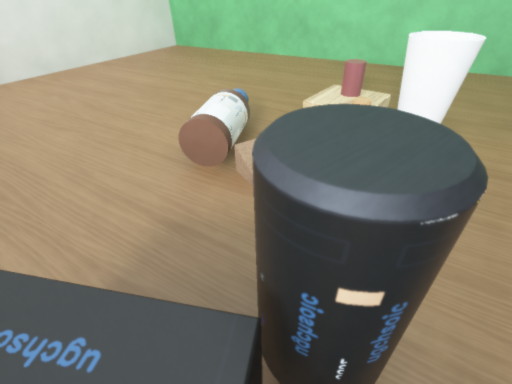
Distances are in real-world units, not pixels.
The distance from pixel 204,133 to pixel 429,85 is 270 millimetres.
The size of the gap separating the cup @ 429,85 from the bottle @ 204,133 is 200 millimetres.
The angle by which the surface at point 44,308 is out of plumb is 90 deg.
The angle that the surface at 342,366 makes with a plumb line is 0 deg.
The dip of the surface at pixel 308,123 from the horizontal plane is 0 deg.
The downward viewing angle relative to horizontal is 36 deg.
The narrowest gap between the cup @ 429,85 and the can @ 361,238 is 276 millimetres.
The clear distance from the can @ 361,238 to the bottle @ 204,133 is 159 millimetres.
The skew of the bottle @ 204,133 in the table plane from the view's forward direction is 13 deg.
